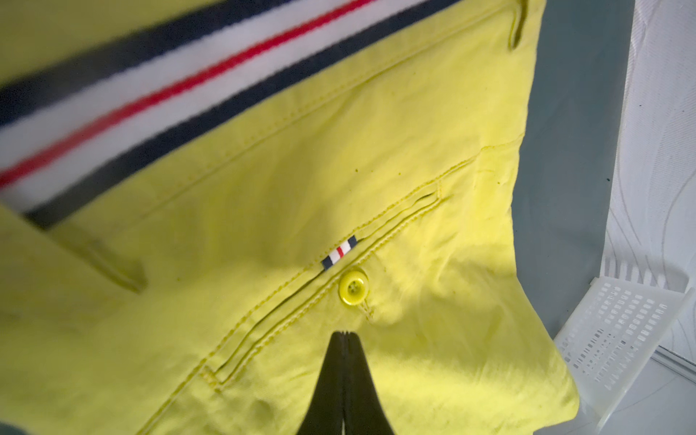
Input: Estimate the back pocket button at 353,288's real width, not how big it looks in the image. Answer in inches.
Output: About 0.5 in across.
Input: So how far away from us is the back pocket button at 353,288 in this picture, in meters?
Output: Estimated at 0.112 m.
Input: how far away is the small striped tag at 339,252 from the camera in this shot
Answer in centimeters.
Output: Approximately 10.5 cm.
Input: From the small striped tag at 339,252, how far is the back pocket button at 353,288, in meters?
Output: Looks like 0.019 m.
